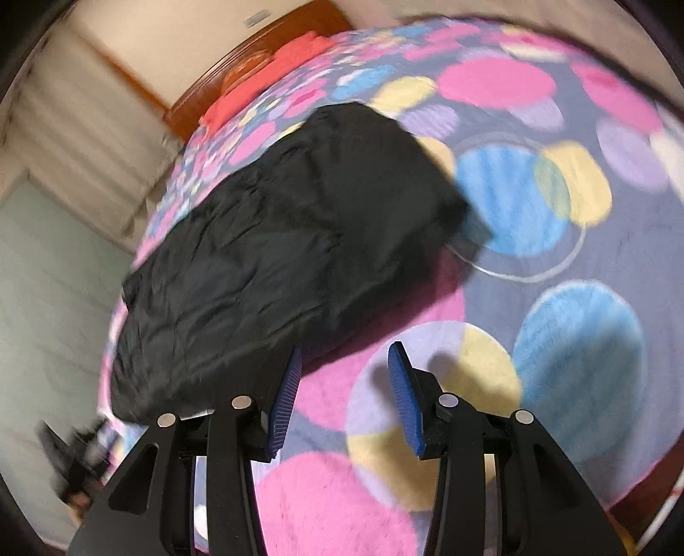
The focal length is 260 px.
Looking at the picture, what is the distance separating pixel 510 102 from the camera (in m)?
0.186

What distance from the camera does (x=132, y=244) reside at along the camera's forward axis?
2.025m

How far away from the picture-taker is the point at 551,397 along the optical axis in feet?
0.310

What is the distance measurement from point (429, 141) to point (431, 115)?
0.051 meters

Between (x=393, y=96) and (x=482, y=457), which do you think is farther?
(x=393, y=96)

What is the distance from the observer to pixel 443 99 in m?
0.239

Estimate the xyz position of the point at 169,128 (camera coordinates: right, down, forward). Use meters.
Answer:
(-1.311, -1.180, 1.362)

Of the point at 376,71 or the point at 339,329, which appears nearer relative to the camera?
the point at 339,329

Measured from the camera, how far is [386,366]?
0.151 m

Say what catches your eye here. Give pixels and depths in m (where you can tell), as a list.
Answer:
- jacket (278, 248)
- blanket (556, 205): 0.134 m

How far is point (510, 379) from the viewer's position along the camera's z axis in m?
0.112

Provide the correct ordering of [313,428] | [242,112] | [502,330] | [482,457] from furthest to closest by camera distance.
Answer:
[242,112] → [313,428] → [502,330] → [482,457]

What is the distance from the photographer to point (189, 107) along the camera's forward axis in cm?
131.4

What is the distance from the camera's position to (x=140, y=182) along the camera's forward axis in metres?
1.546

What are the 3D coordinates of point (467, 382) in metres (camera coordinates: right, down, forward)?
(0.065, 0.051, 0.124)

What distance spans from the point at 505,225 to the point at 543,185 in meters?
0.052

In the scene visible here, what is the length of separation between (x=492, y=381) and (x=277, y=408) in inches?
4.19

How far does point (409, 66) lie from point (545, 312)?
45.9cm
